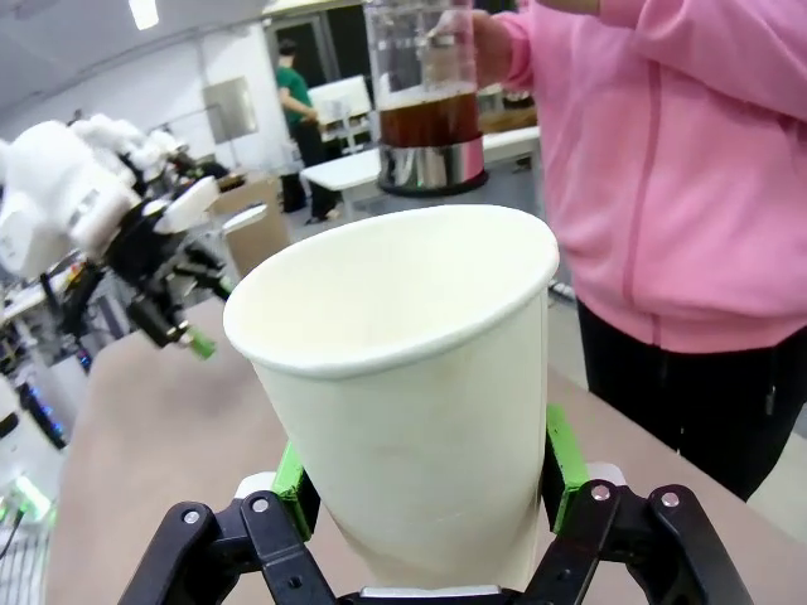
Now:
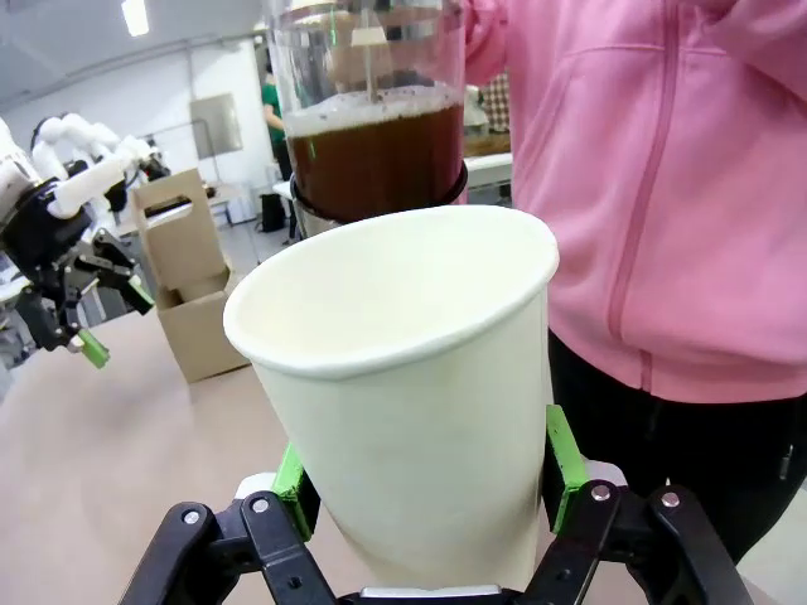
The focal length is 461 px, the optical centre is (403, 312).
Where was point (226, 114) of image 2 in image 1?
[240, 97]
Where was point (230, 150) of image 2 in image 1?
[245, 133]
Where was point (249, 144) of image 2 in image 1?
[264, 125]
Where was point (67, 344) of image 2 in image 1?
[177, 342]
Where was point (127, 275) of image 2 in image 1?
[218, 276]
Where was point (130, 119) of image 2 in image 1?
[146, 111]
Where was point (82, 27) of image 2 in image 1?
[89, 25]
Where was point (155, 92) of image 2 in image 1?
[168, 82]
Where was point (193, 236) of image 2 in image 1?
[266, 235]
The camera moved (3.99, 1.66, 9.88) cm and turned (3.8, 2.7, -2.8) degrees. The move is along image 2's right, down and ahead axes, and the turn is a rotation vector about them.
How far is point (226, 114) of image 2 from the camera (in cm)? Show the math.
Match in image 1: (240, 97)
Lens distortion: too large to triangulate
Depth by eye ≈ 538.4 cm
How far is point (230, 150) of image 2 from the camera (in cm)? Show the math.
Match in image 1: (245, 133)
Lens distortion: too large to triangulate
Depth by eye ≈ 558.4 cm
